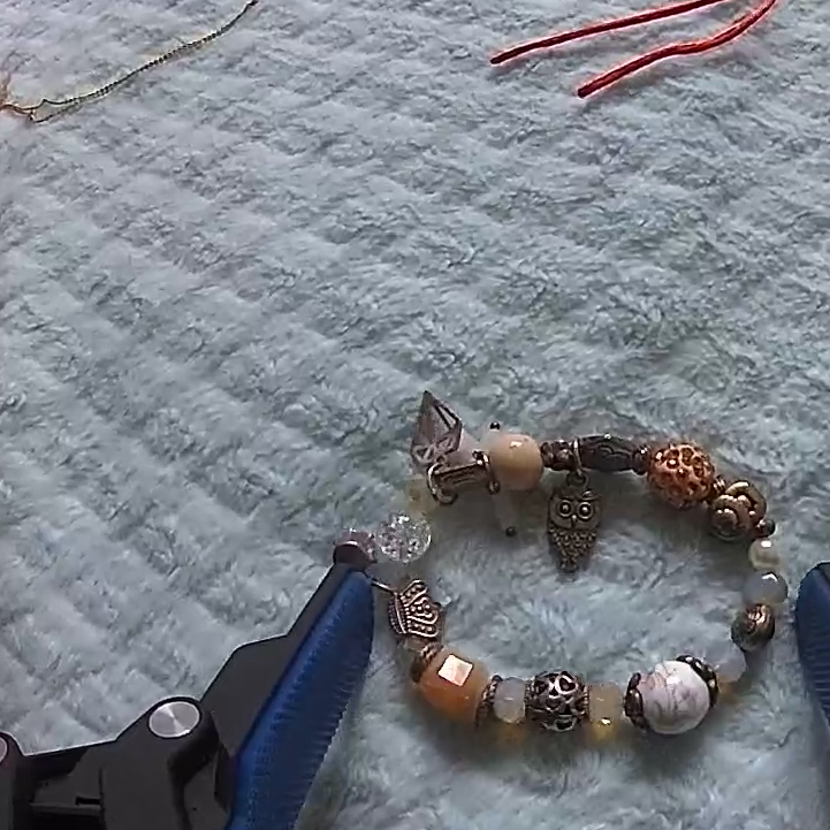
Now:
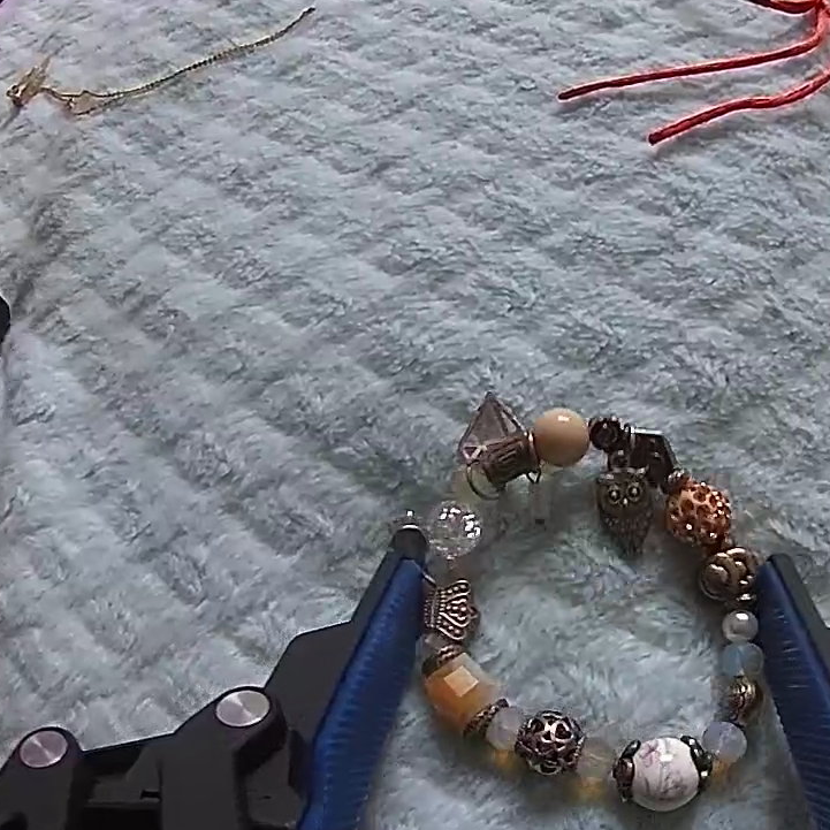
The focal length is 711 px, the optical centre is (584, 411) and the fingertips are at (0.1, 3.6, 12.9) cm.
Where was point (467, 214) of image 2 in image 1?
[407, 181]
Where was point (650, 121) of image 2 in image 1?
[580, 76]
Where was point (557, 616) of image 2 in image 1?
[512, 556]
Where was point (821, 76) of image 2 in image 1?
[748, 17]
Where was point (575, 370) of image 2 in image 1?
[514, 316]
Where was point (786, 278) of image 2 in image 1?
[719, 213]
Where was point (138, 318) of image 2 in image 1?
[105, 309]
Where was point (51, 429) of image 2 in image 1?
[24, 420]
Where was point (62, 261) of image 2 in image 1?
[25, 252]
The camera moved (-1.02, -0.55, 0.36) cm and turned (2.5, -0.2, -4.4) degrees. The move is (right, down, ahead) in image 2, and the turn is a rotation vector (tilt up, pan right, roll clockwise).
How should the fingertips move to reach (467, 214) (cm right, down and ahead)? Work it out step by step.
In image 1: (407, 181)
Lens distortion: too large to triangulate
Depth by eye ~ 14.8 cm
Right of the camera ~ -2.5 cm
Down from the camera ~ -4.3 cm
Offset = (right, down, depth) - fingertips = (-2.5, -4.3, 14.8) - (0.1, 3.6, 12.9) = (-2.6, -7.9, 1.9) cm
Would closing now pinch that exact spot? no
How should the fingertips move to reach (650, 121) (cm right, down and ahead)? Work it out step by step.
In image 1: (580, 76)
Lens distortion: too large to triangulate
Depth by eye ~ 15.9 cm
Right of the camera ~ 1.6 cm
Down from the camera ~ -6.9 cm
Offset = (right, down, depth) - fingertips = (1.6, -6.9, 15.9) - (0.1, 3.6, 12.9) = (1.5, -10.5, 3.0) cm
Would closing now pinch that exact spot? no
